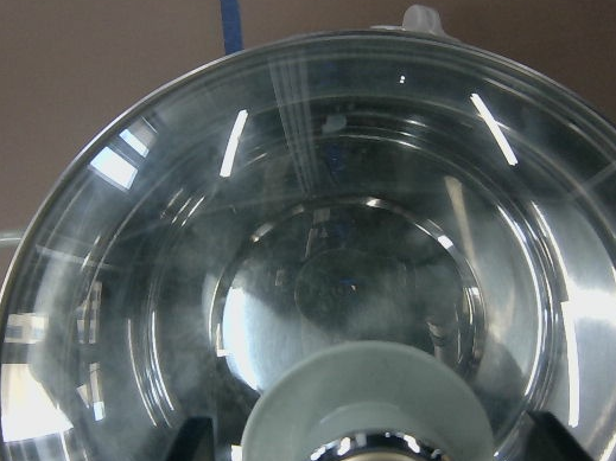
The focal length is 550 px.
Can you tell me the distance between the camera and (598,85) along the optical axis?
293 mm

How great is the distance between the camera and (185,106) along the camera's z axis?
0.586 ft

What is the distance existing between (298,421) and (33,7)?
0.904 ft

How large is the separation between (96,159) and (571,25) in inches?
9.99

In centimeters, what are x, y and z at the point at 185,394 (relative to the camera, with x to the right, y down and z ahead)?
(-5.6, 7.5, 25.5)

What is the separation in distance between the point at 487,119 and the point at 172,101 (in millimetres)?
104

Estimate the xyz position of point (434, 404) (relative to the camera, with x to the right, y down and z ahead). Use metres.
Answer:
(0.033, 0.046, 0.143)

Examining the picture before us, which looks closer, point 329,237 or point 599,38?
point 329,237

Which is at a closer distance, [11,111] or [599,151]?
[599,151]

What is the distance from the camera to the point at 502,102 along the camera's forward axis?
0.177 metres

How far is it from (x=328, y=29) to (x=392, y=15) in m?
0.035

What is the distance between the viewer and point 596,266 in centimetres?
19.8

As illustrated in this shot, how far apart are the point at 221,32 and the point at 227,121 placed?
0.127 meters

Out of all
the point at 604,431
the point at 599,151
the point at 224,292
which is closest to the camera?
the point at 599,151

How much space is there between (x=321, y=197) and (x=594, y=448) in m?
0.152

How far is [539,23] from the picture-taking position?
0.953ft

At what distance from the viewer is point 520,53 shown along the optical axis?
29.3 centimetres

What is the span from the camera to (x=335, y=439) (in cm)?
12.7

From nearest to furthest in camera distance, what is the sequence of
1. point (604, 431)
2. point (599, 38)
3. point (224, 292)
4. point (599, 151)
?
point (599, 151), point (604, 431), point (224, 292), point (599, 38)

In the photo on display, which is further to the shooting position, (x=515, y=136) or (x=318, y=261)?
(x=318, y=261)

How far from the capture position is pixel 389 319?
0.272 meters

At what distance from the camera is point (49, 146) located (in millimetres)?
309

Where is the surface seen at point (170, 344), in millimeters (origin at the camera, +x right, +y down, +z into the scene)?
(-62, 52, 251)
